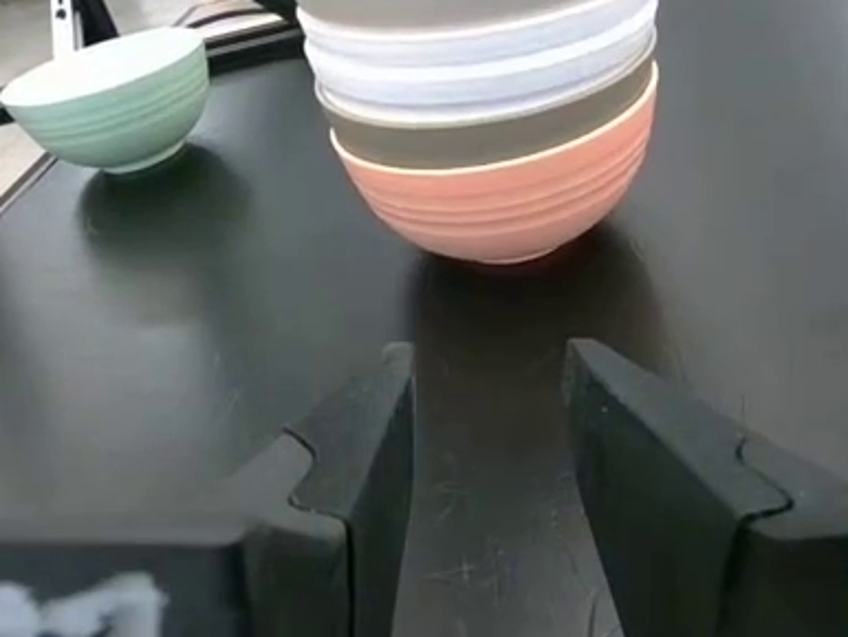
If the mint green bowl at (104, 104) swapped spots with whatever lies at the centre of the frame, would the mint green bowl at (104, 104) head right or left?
right
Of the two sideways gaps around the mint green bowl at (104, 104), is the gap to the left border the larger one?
no
